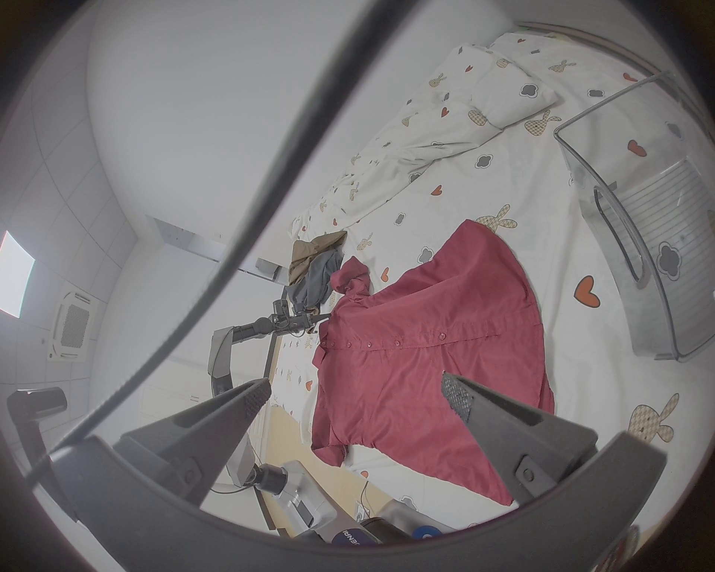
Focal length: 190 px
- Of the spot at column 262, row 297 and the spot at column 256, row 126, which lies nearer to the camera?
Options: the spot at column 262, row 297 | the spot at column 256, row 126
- the spot at column 256, row 126
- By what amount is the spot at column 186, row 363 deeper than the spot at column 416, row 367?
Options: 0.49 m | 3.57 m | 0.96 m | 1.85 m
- 1.85 m
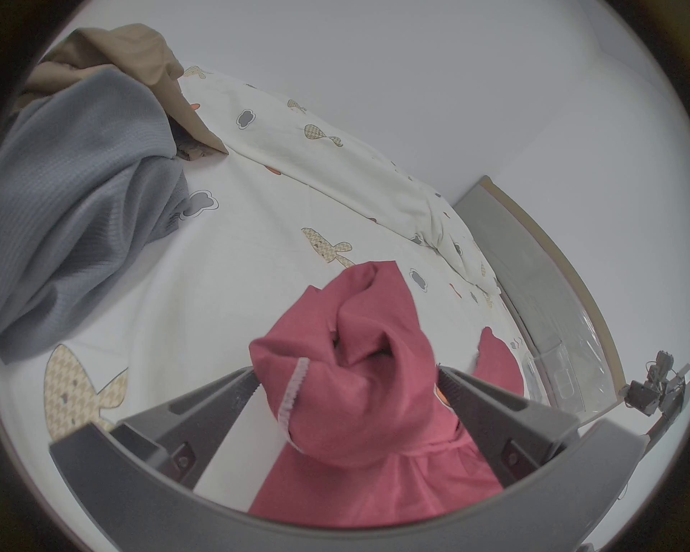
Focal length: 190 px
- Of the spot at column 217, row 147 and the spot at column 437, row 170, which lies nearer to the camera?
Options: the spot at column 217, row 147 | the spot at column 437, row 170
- the spot at column 217, row 147
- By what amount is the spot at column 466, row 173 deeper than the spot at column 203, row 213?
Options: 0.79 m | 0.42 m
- 0.79 m
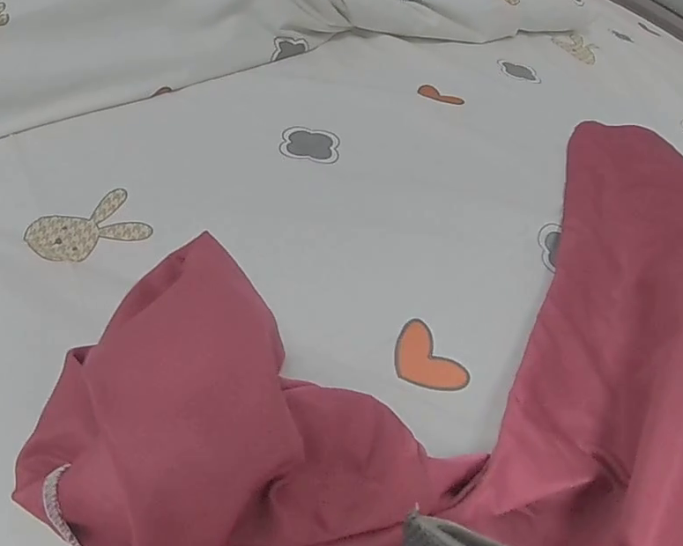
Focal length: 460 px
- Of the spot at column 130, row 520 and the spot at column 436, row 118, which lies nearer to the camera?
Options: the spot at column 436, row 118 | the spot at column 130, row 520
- the spot at column 130, row 520
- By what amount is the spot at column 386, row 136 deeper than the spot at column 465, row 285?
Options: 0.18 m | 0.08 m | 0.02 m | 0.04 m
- 0.08 m
